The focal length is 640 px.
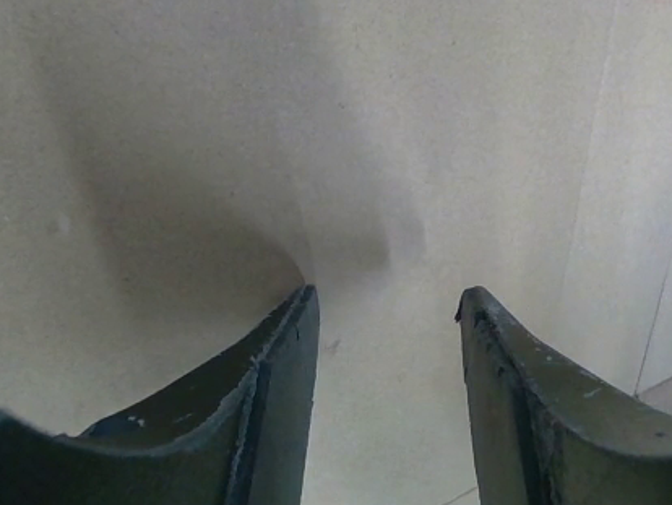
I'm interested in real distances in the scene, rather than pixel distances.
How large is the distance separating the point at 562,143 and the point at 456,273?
0.157 feet

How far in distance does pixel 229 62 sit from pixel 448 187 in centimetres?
6.6

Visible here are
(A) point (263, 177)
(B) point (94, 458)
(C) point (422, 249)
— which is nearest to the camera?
(B) point (94, 458)

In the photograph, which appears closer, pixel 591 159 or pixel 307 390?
pixel 307 390

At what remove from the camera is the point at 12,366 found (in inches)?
4.93

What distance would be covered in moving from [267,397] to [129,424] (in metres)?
0.02

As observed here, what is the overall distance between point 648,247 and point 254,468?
182 mm

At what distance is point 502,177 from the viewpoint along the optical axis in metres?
0.17

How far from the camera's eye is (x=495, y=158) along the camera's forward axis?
16.4cm

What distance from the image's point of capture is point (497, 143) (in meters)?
0.16

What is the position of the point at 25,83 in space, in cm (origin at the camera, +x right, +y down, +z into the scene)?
(-5.1, -2.8, 10.6)

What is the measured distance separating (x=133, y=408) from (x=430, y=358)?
11.2 centimetres

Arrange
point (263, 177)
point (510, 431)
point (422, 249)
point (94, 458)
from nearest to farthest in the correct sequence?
1. point (94, 458)
2. point (510, 431)
3. point (263, 177)
4. point (422, 249)

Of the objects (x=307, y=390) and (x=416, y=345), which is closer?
(x=307, y=390)

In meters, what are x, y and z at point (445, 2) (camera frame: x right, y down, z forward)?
(0.024, -0.056, 0.137)

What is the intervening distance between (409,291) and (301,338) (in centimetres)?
5.0

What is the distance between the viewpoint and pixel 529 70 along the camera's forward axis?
15.7 cm

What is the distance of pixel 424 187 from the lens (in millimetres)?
156

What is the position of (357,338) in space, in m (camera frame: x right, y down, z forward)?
(0.006, 0.022, 0.166)

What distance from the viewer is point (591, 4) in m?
0.16

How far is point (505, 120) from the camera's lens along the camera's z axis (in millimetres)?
160

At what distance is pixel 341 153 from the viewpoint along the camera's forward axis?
0.14 meters

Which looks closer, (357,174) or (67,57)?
(67,57)
